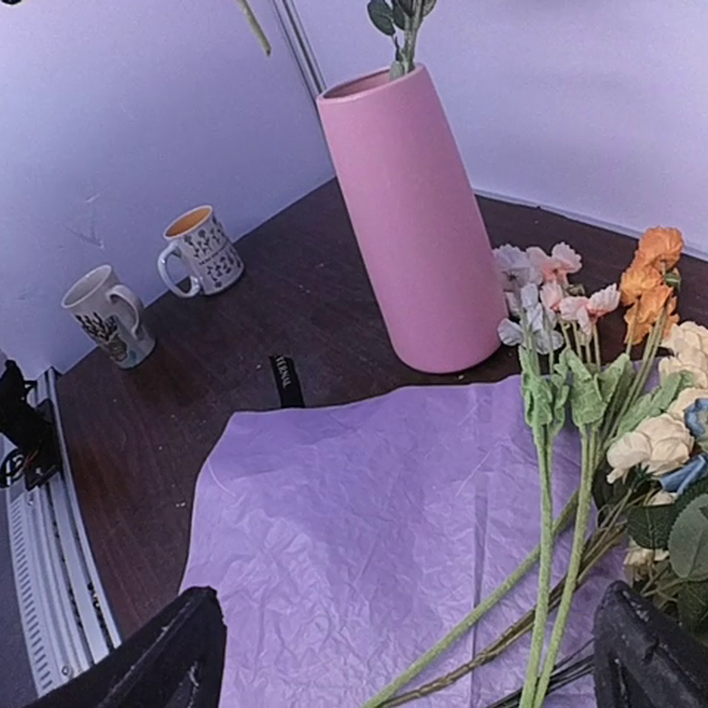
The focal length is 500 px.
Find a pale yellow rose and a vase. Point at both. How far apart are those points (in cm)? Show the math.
Pale yellow rose: at (688, 397), depth ≈ 31.7 cm
Vase: at (409, 195), depth ≈ 36.0 cm
Offset in the image plane ≈ 24.9 cm
Depth offset = 36.0 − 31.7 = 4.3 cm
Distance = √(offset in the image plane² + depth offset²) = √(24.9² + 4.3²) = 25.3 cm
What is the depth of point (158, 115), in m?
0.742
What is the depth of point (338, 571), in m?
0.354
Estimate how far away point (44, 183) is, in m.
0.660
